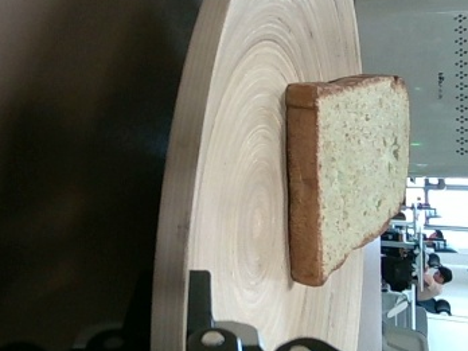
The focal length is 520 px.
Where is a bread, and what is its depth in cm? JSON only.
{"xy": [346, 171], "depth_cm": 31.5}
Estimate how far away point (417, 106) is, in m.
0.605
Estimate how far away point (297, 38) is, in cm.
28.4
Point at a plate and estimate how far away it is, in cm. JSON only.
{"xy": [238, 113], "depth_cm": 22.9}
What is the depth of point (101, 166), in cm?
18.1
